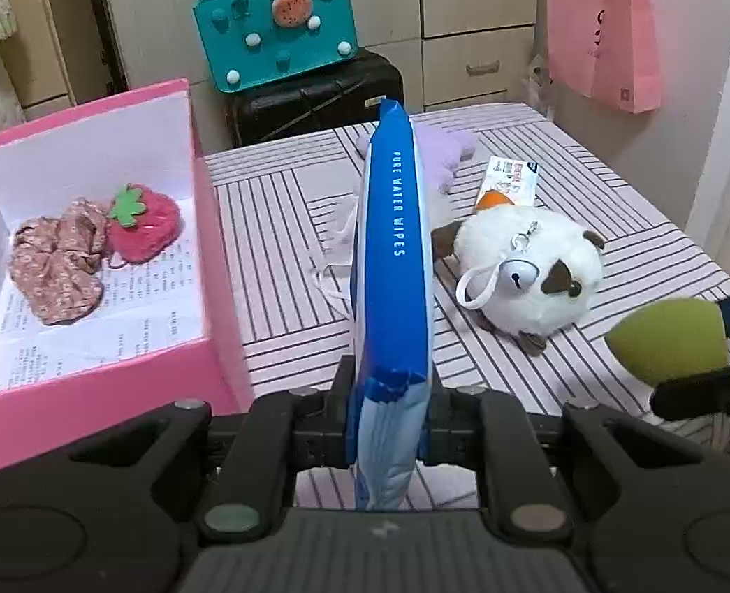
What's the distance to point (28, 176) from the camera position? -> approximately 36.6 centimeters
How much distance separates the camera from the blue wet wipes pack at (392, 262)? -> approximately 10.3 centimeters
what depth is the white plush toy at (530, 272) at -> approximately 25.6 centimeters
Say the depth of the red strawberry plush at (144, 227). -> approximately 36.4 centimeters
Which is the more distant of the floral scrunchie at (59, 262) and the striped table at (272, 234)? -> the striped table
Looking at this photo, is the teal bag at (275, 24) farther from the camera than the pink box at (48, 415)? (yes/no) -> yes
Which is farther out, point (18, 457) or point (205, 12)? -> point (205, 12)
